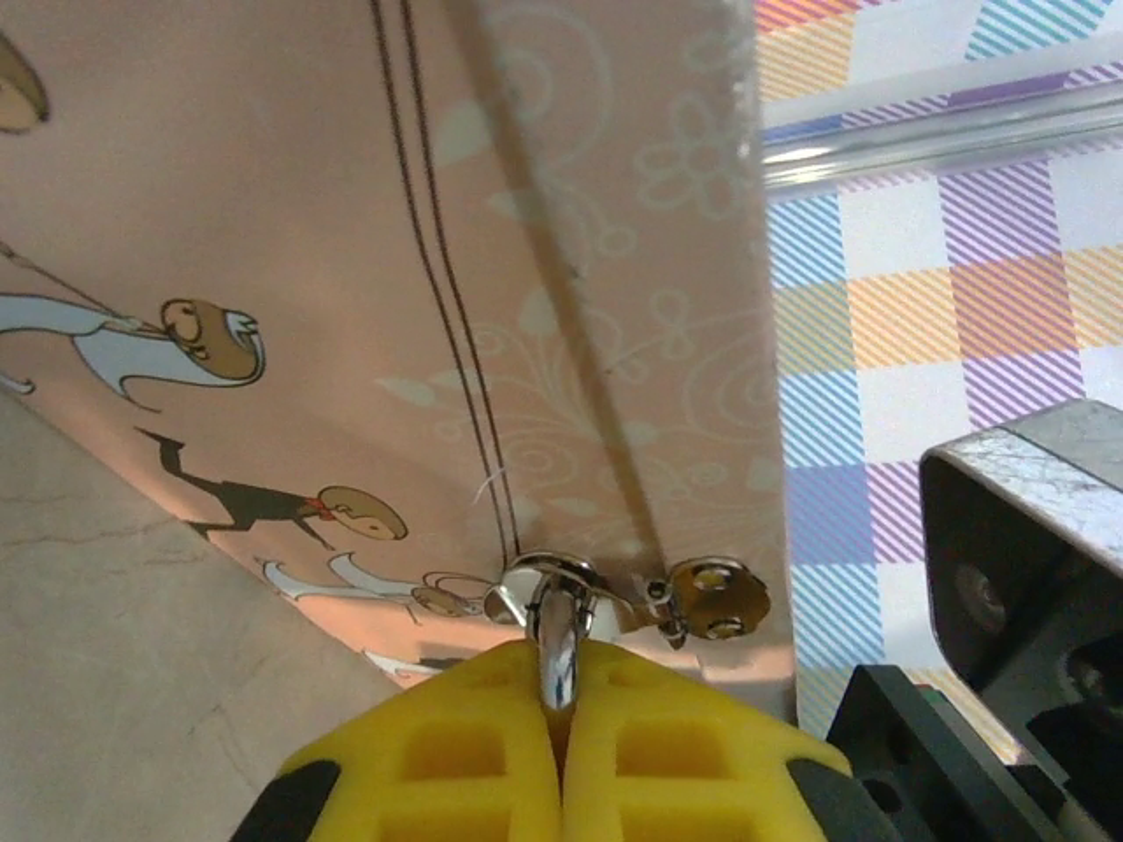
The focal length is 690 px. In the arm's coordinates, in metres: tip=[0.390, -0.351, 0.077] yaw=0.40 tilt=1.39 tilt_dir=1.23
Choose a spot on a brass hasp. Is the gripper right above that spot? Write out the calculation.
Brass hasp: at (711, 597)
Going straight down, the gripper lands at: (222, 685)
Offset right in the image ~ -0.007 m, after correcting for the viewing angle (in raw pixels, the point is right of the landing spot)
Offset up in the image ~ 0.009 m
Image right, in the arm's axes = (cos(yaw), sin(yaw)) = (cos(0.40), sin(0.40)) = (0.921, 0.389)
Image up, in the arm's axes = (-sin(yaw), cos(yaw)) = (-0.389, 0.921)
Move = offset right * image right + offset up * image up = -0.007 * (0.921, 0.389) + 0.009 * (-0.389, 0.921) = (-0.010, 0.006) m
Target = tip + move = (0.390, -0.351) + (-0.010, 0.006) = (0.380, -0.345) m
Length of the move = sqrt((-0.010)**2 + 0.006**2) = 0.012 m
Lined up (within 0.02 m)? 0.012 < 0.02, so yes
